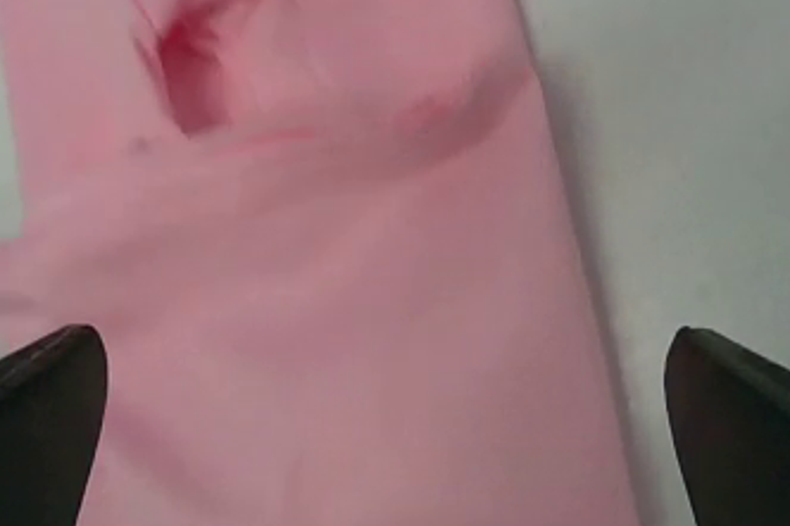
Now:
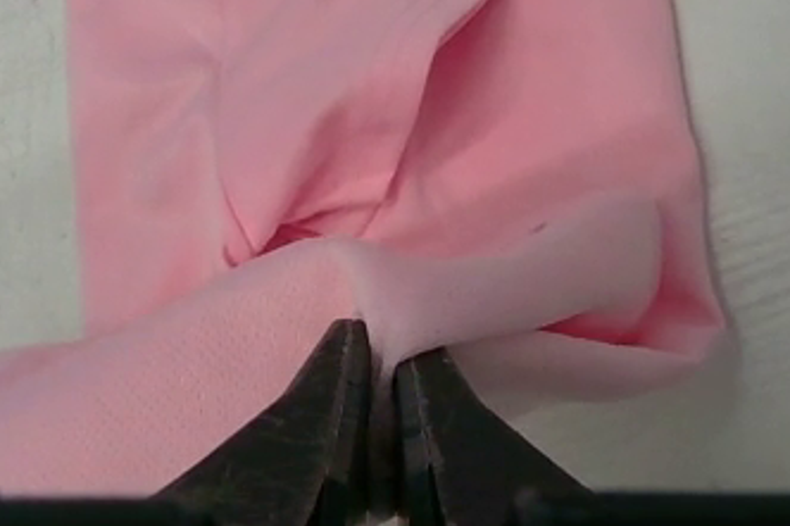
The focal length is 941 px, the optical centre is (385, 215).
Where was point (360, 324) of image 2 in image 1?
moved
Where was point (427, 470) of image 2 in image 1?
on the gripper
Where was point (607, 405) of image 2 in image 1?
out of view
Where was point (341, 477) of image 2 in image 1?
on the gripper
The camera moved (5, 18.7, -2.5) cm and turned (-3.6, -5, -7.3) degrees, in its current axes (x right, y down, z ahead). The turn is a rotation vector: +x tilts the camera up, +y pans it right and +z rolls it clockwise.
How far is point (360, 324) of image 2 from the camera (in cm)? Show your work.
Match in image 1: it moved, so can't triangulate
Estimated depth ≈ 14.5 cm
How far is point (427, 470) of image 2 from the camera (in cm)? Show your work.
Match in image 1: it moves with the camera, so can't triangulate
Estimated depth ≈ 8.7 cm
